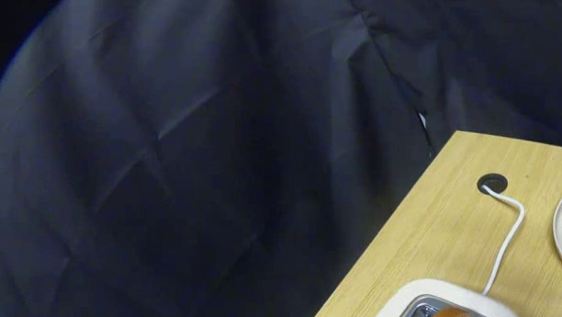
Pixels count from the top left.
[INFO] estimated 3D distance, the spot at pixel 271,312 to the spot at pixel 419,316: 73.8 cm
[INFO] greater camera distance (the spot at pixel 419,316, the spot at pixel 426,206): The spot at pixel 426,206
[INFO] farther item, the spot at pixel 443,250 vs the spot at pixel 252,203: The spot at pixel 252,203
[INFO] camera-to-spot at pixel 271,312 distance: 80.0 cm
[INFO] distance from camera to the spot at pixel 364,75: 78.2 cm
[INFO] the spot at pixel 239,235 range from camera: 74.7 cm
